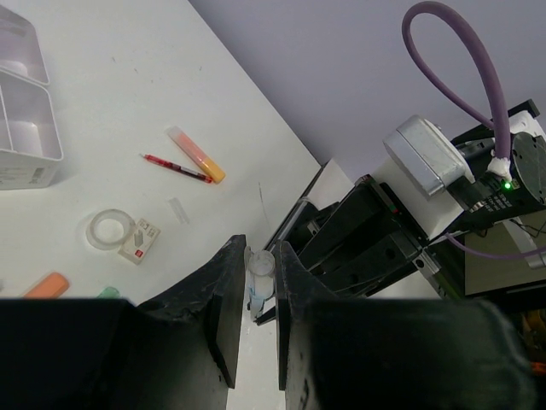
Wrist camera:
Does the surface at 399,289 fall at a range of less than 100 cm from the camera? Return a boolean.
true
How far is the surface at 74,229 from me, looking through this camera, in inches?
15.9 in
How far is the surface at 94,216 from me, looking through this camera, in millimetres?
426 mm
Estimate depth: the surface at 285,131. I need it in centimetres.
78.7 cm
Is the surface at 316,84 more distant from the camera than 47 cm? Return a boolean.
true
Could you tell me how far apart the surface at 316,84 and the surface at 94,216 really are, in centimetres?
55.4 cm
